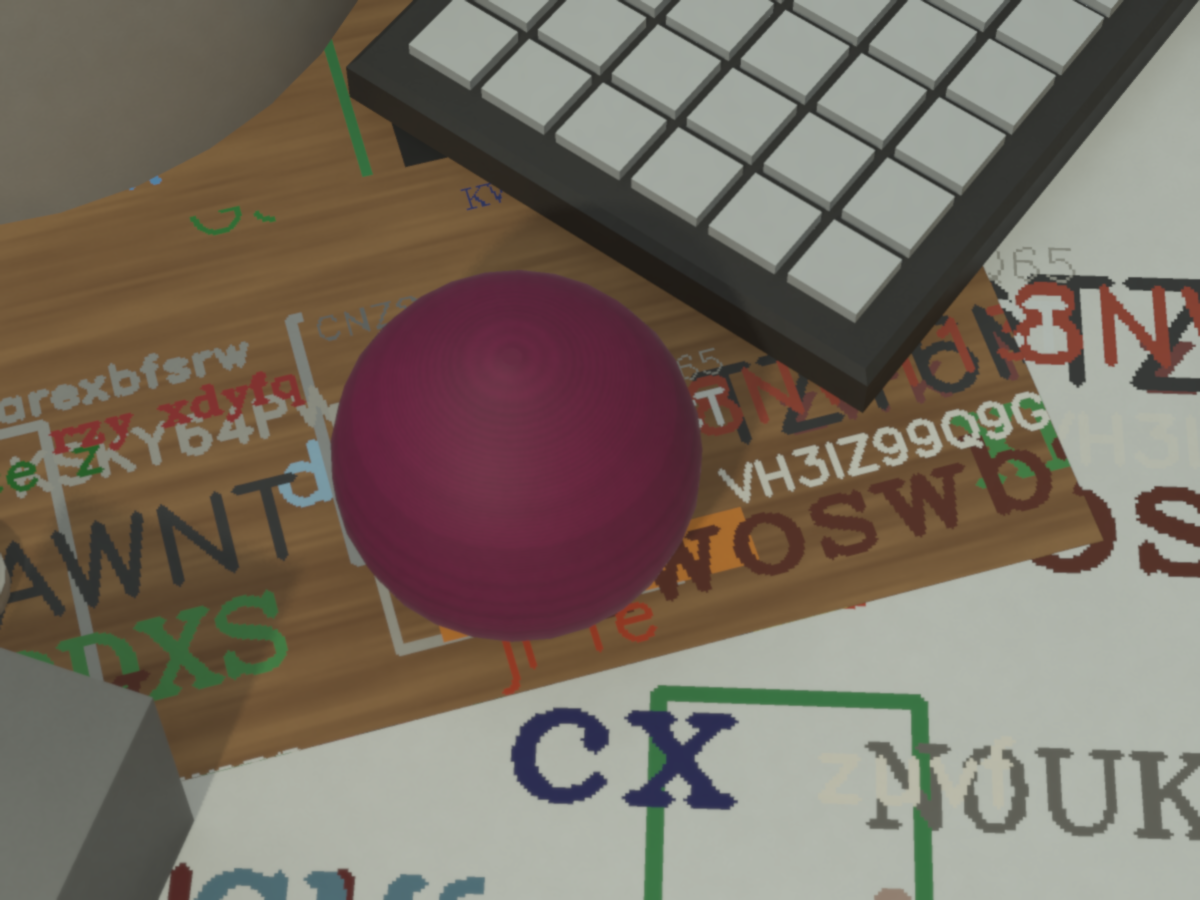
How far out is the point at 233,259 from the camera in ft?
1.764

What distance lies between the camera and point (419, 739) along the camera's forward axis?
1.589 feet

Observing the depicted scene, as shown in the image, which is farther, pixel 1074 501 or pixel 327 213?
pixel 327 213

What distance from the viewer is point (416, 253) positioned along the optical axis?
0.539 metres

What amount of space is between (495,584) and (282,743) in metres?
0.060

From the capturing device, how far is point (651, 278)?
1.743ft

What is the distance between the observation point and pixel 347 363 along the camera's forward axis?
1.723 ft

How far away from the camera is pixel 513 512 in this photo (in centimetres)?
44.4

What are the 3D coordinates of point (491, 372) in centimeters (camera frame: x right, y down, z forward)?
(-1.8, -1.3, 44.6)

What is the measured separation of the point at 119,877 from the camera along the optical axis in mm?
442

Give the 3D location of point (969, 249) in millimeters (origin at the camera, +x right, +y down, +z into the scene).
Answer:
(73, -40, 523)

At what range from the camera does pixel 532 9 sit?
0.549 metres

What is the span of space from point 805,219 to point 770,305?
0.79 inches

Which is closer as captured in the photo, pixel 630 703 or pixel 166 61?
pixel 630 703

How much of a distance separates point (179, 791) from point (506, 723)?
62 mm

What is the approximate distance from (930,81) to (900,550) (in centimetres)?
10.2

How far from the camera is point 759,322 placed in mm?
517

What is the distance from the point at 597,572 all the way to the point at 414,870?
66 mm

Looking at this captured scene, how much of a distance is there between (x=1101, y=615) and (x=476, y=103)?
0.163m

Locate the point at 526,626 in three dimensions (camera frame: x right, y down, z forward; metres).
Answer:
(-0.013, 0.031, 0.461)
